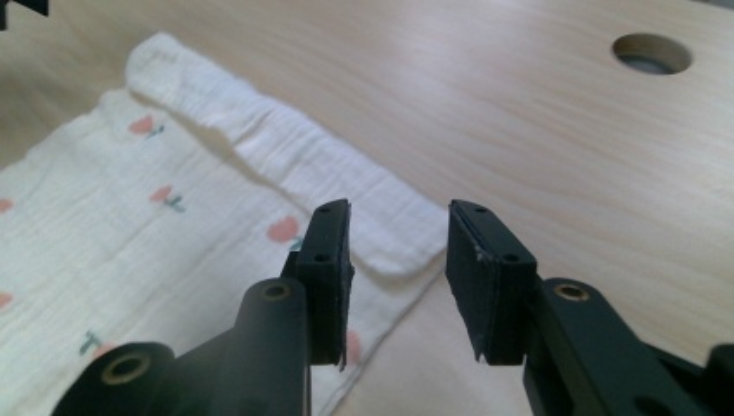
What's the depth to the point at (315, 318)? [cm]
7.8 cm
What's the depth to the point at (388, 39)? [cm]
29.5 cm
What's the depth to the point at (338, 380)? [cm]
15.7 cm
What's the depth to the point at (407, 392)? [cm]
15.2 cm
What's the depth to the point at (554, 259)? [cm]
17.9 cm
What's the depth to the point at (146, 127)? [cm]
26.2 cm
